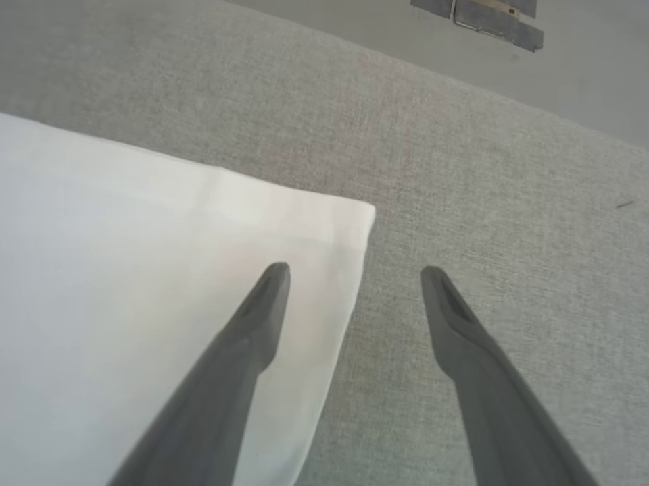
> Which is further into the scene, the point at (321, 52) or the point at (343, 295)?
The point at (321, 52).
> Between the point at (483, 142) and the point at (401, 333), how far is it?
97 mm.
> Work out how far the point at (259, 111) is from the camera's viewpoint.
138 mm.
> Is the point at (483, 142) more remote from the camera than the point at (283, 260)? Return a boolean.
True
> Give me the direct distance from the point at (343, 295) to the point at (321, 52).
110 mm.
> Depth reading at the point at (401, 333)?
127 mm.
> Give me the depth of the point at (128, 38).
139 mm.
